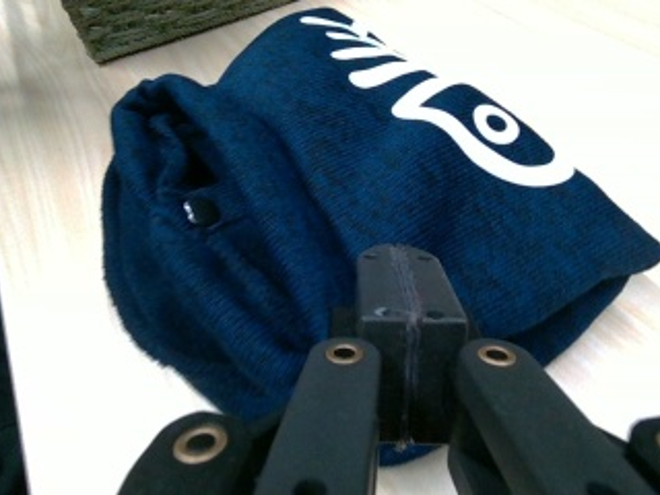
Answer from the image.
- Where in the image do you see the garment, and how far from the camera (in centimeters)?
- x=345, y=194, 15.5 centimetres
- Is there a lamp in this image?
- No.
